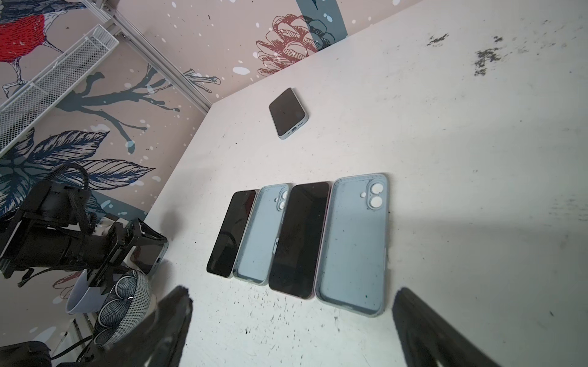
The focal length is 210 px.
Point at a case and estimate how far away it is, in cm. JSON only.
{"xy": [350, 283], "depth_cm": 22.7}
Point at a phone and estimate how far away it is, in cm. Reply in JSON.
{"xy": [297, 247], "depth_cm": 27.9}
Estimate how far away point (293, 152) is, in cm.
39.8
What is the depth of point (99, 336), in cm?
36.0
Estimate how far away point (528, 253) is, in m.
0.164
